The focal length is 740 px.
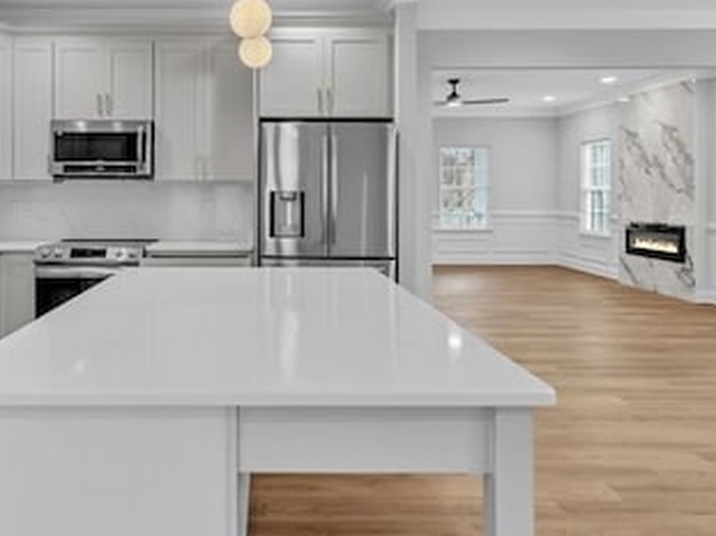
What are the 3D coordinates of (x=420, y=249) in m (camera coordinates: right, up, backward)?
(0.42, 0.15, -5.47)

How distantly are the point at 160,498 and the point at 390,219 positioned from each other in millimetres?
3671

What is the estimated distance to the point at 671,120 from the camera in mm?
9289

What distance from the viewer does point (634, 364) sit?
5835mm

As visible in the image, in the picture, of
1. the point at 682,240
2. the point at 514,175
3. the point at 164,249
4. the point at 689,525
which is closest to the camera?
the point at 689,525

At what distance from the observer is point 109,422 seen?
4.60 ft

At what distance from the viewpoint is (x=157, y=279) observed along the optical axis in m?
3.03

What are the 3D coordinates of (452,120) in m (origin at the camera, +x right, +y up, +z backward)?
(1.54, 2.50, -12.68)

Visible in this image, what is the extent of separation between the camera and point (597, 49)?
6036mm

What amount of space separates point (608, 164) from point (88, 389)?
35.9 ft

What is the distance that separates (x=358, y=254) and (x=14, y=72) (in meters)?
2.76

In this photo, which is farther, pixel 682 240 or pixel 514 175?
pixel 514 175

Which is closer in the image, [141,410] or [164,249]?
[141,410]

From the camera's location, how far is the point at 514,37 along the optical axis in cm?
595

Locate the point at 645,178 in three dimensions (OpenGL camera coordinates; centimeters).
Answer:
(360, 118, -1002)

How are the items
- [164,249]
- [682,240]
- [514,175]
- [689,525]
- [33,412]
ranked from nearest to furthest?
[33,412] < [689,525] < [164,249] < [682,240] < [514,175]

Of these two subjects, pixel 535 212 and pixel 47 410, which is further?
pixel 535 212

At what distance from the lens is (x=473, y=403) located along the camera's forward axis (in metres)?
1.46

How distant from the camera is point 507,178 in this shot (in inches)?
507

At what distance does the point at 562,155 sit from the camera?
500 inches

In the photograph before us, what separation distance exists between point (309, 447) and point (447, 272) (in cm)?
1042

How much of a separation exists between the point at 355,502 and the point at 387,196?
233 centimetres

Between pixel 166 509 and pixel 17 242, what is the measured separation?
14.4 feet
